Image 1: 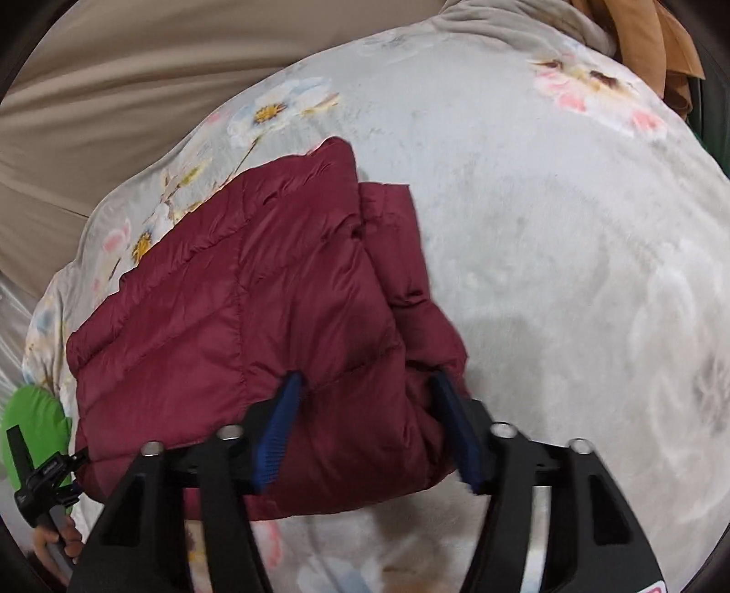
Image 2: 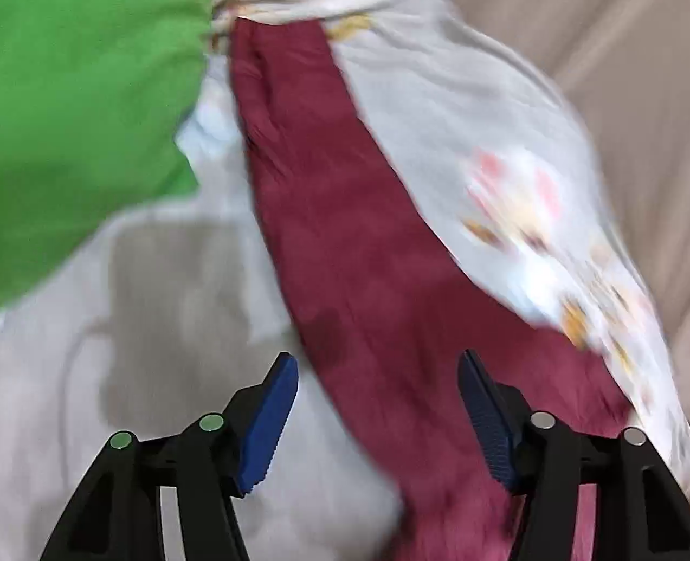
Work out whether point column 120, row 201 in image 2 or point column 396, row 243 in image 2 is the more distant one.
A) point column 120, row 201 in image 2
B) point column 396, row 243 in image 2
B
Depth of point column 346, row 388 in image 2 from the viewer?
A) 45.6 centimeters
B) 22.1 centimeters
B
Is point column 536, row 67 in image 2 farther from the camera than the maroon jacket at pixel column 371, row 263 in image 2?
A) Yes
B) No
A
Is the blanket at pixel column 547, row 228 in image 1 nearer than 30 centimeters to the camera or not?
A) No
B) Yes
B
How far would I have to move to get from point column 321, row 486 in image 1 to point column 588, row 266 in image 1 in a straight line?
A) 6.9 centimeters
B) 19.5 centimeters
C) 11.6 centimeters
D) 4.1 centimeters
B
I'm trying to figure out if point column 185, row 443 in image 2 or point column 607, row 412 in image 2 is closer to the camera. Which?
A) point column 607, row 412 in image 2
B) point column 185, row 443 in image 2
B
